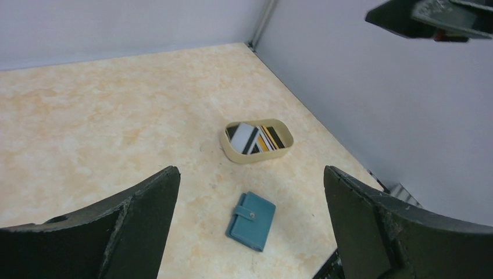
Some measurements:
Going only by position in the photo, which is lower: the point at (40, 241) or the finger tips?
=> In the photo, the point at (40, 241) appears lower than the finger tips.
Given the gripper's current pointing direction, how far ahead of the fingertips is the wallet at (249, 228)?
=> 104 millimeters or so.
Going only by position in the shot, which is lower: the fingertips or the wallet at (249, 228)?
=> The wallet at (249, 228) is lower in the shot.
